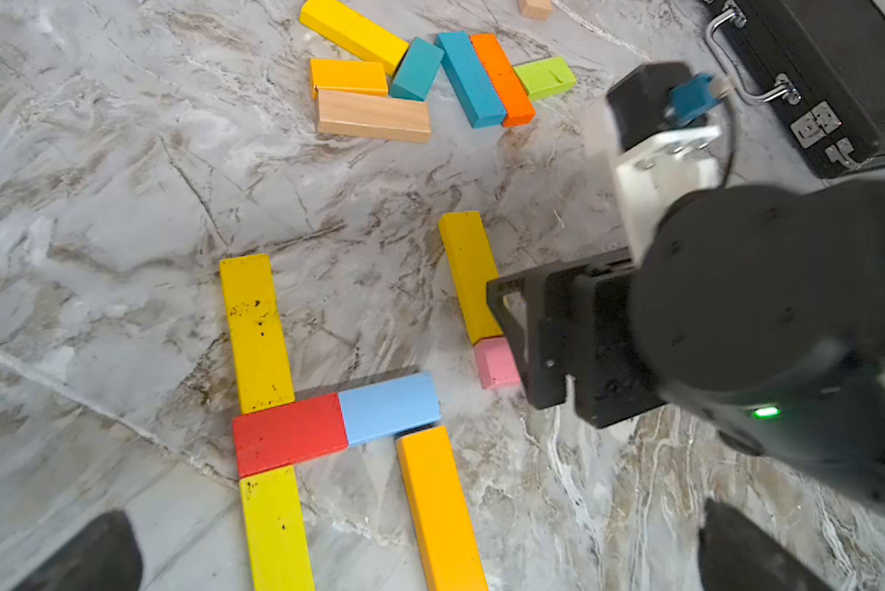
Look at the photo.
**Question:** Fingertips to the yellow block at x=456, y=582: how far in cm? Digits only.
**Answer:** 25.2

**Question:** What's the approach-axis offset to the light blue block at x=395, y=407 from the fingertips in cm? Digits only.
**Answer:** 19.2

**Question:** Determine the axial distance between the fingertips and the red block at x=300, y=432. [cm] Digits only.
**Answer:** 17.0

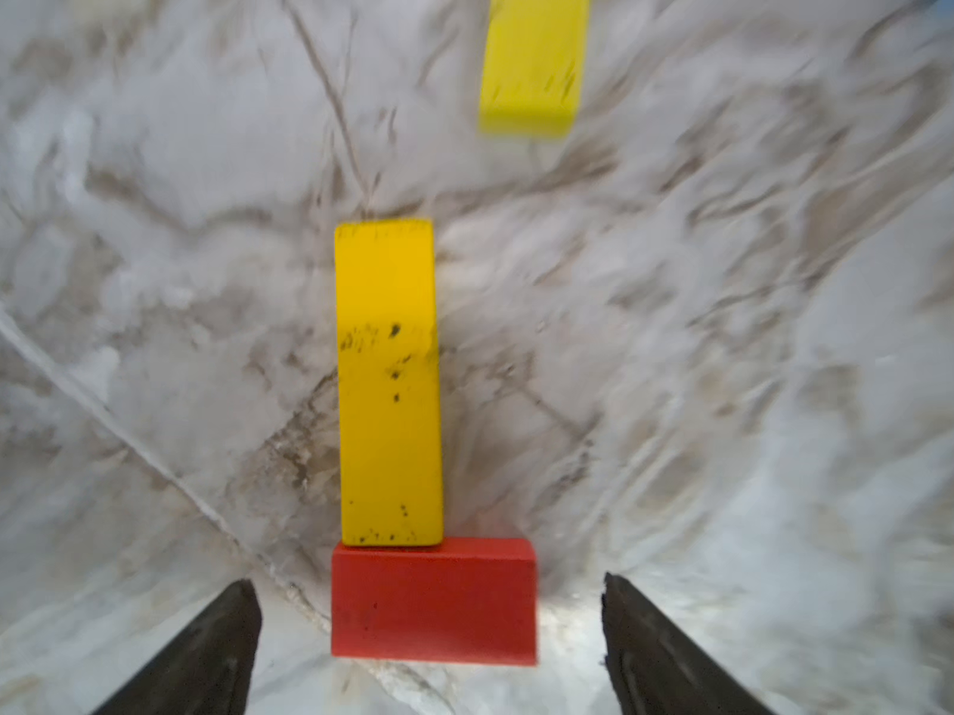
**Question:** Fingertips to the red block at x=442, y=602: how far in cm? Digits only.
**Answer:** 2.6

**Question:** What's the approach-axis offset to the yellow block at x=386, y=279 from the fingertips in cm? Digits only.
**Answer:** 5.9

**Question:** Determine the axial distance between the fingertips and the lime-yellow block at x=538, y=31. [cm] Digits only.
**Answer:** 9.2

